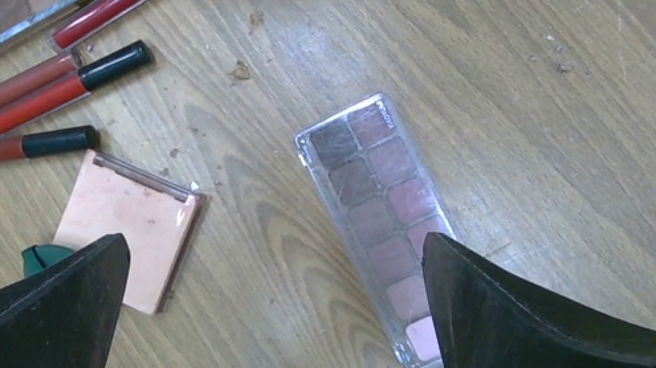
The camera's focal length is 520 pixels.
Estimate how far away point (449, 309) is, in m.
0.123
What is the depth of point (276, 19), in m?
0.270
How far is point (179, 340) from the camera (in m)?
0.273
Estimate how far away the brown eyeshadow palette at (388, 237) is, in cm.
25.2
